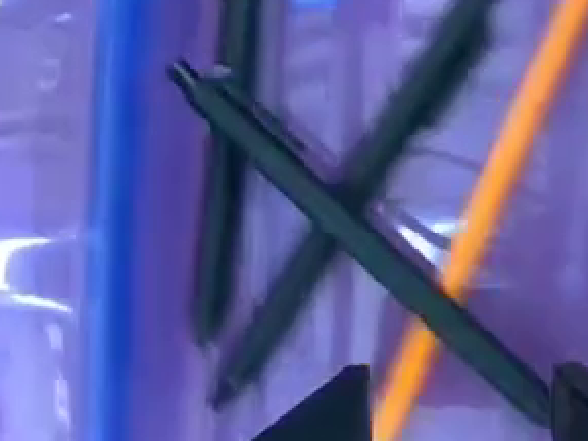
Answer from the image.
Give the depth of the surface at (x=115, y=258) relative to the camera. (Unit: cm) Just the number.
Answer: 18.7
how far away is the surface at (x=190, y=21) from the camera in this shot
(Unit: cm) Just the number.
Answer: 20.5
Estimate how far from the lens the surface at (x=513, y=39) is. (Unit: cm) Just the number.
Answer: 17.5
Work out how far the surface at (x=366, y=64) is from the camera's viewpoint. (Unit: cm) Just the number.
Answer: 19.1
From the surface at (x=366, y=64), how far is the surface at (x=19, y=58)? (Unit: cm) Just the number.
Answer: 11.5
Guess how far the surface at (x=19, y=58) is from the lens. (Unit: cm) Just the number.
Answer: 23.3
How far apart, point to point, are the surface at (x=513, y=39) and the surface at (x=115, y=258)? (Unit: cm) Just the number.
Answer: 12.2
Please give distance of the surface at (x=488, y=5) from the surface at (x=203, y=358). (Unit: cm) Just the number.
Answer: 12.9
